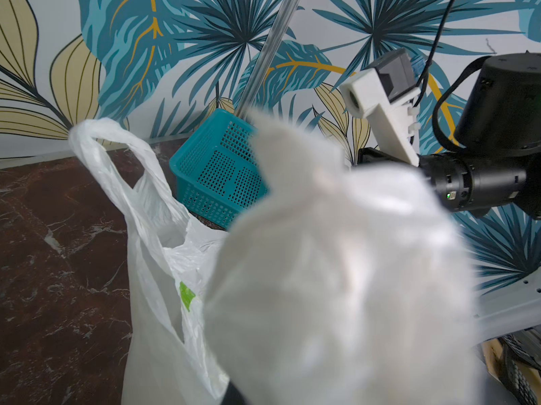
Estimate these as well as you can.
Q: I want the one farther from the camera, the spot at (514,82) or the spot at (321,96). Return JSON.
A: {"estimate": "spot at (321,96)"}
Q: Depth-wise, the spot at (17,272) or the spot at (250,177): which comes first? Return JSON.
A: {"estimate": "spot at (17,272)"}
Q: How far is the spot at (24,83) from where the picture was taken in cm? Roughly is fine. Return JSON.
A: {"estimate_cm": 34}
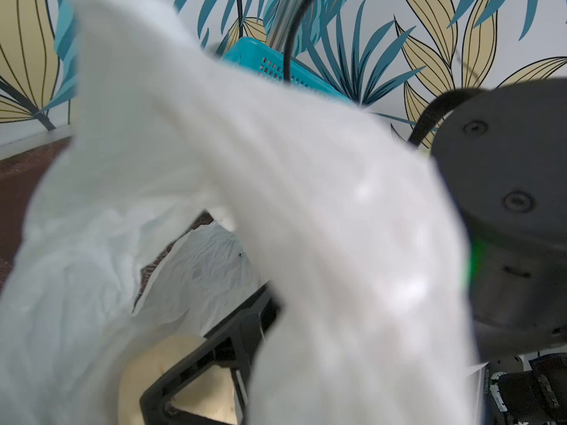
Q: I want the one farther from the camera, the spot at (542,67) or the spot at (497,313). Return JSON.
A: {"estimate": "spot at (542,67)"}
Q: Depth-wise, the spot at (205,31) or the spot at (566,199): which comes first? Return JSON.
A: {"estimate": "spot at (566,199)"}
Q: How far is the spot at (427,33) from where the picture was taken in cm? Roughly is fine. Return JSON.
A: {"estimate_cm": 56}
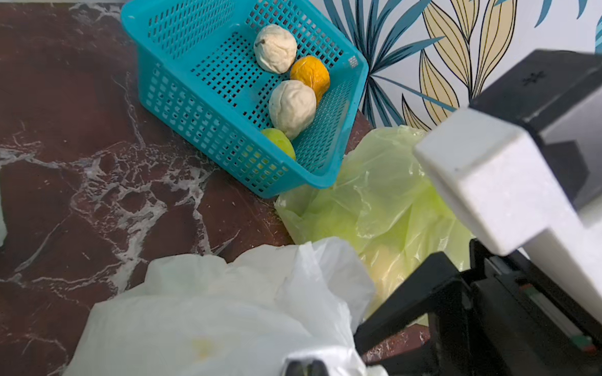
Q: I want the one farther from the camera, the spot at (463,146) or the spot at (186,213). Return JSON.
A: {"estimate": "spot at (186,213)"}
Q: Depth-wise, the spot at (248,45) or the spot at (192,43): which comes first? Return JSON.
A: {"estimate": "spot at (192,43)"}
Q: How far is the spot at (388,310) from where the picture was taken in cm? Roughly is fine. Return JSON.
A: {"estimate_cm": 16}
